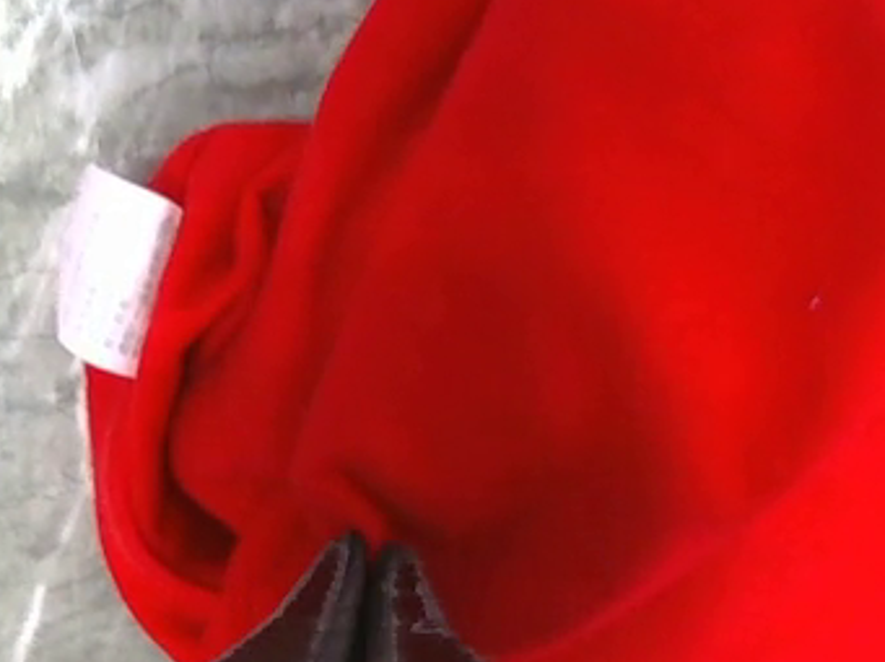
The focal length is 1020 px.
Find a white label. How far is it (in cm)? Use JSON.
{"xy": [115, 299], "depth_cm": 16.2}
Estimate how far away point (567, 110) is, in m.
0.15
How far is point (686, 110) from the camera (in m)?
0.14
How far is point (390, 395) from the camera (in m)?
0.16
